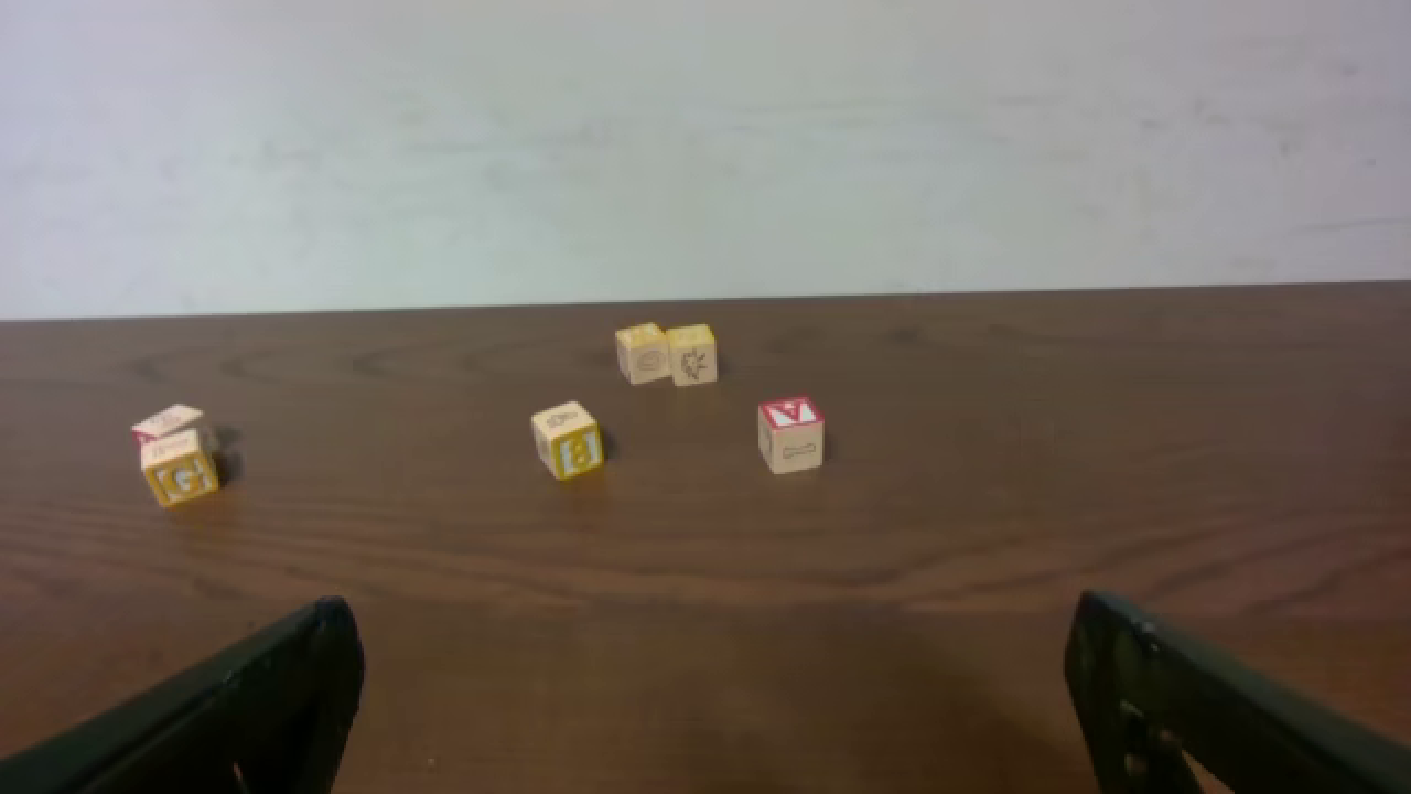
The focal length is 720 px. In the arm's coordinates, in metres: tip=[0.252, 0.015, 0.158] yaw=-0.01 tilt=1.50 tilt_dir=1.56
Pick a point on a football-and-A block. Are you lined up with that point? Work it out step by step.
Football-and-A block: at (179, 466)
Spot straight below the gripper: below the image
Gap right in the image: about -0.313 m
Gap up in the image: about 0.270 m
Image right, in the arm's axes = (cos(yaw), sin(yaw)) = (cos(-0.01), sin(-0.01)) = (1.000, -0.010)
Image up, in the arm's axes = (-sin(yaw), cos(yaw)) = (0.010, 1.000)
Move = gap right * image right + gap up * image up = -0.313 * (1.000, -0.010) + 0.270 * (0.010, 1.000) = (-0.310, 0.273) m
New position = tip + move = (0.252, 0.015) + (-0.310, 0.273) = (-0.058, 0.288) m
Length of the move = sqrt((-0.310)^2 + 0.273^2) = 0.413 m
Lined up (within 0.02 m)? 0.413 >= 0.02, so no
